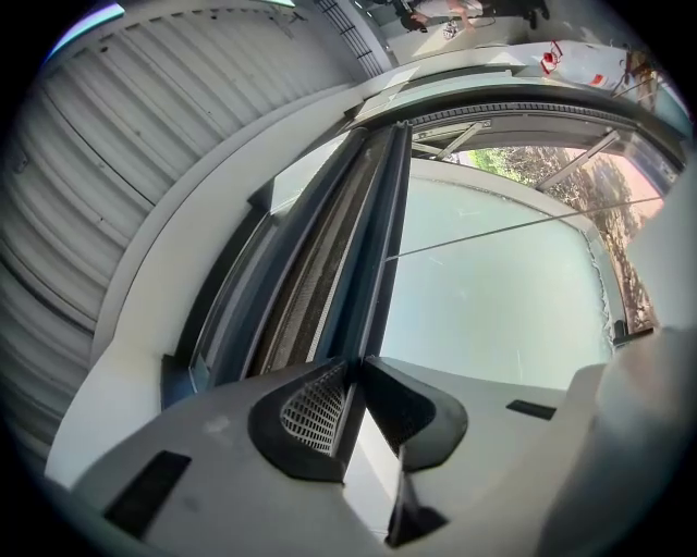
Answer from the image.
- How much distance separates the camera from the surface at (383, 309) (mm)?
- Maybe 117 millimetres.
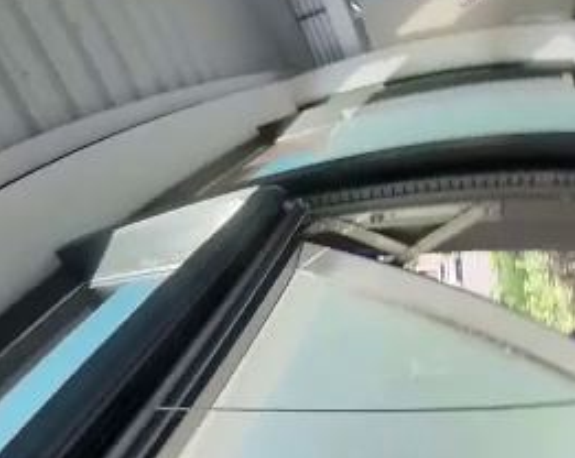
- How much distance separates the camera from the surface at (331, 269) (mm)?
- Maybe 555 millimetres.
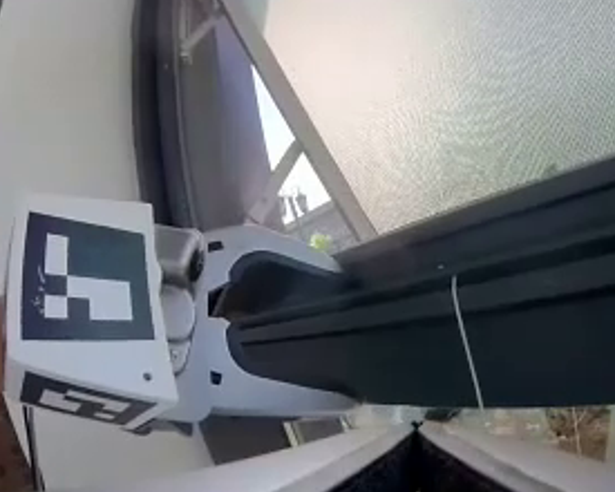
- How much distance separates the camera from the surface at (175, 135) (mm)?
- Maybe 525 millimetres.
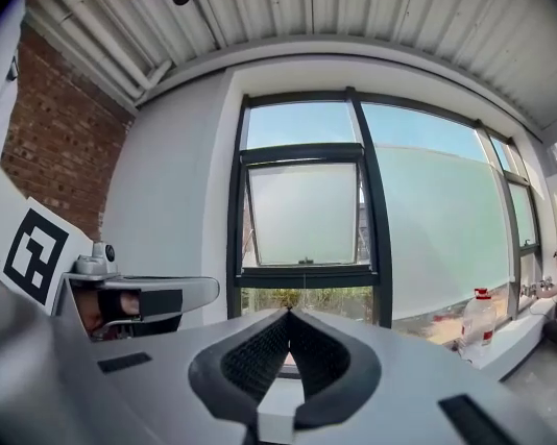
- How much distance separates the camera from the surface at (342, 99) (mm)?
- Maybe 1160 millimetres.
